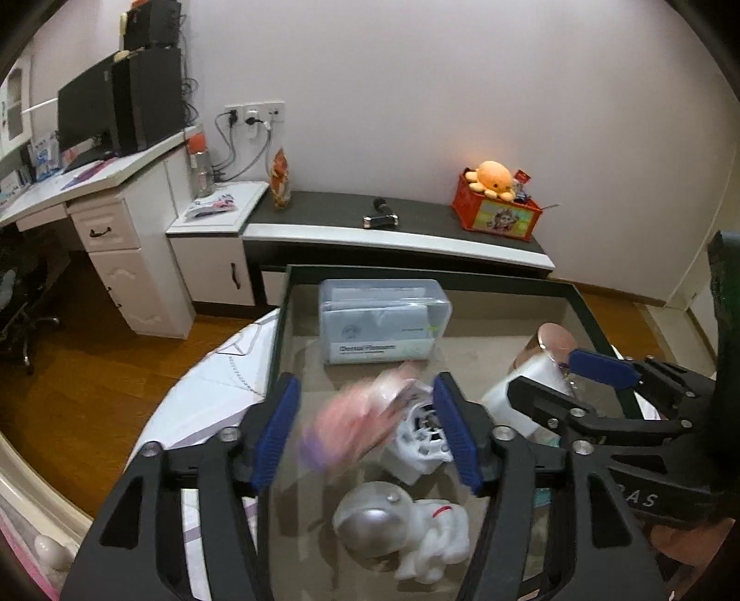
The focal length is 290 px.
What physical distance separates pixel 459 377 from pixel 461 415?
0.142 meters

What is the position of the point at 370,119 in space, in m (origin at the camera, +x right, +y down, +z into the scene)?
(0.027, -0.710, 0.925)

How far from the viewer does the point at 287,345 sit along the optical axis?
197 millimetres

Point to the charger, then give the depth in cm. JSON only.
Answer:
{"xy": [499, 404], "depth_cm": 15.9}

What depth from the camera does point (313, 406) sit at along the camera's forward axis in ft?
0.621

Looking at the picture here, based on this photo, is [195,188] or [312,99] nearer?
[312,99]

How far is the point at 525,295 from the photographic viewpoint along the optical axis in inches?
9.58

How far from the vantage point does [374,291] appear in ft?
0.636

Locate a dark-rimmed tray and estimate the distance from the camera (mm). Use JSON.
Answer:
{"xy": [416, 272], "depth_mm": 222}

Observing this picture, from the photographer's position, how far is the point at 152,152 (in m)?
0.626

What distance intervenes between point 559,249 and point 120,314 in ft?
7.868

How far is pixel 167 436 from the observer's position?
0.505 ft

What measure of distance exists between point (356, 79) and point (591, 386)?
1116mm

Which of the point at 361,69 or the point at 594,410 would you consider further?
the point at 361,69

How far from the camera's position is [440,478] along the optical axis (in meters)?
0.159

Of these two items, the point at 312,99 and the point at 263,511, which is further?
the point at 312,99

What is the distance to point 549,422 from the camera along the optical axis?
0.317 feet

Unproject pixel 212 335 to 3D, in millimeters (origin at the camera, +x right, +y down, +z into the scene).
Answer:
(-631, 129, 1064)

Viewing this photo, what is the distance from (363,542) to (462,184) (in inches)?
47.78
